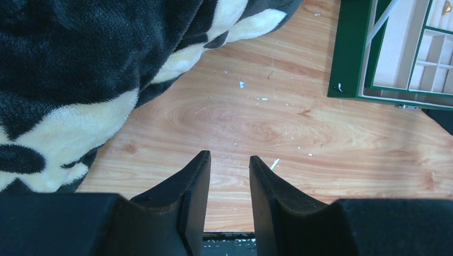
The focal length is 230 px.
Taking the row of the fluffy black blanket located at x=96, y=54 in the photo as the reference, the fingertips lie below it.
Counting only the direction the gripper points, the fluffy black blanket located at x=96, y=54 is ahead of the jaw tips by 0.022 m.
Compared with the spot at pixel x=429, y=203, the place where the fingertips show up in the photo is higher.
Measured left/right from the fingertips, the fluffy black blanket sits 0.068 m to the left.
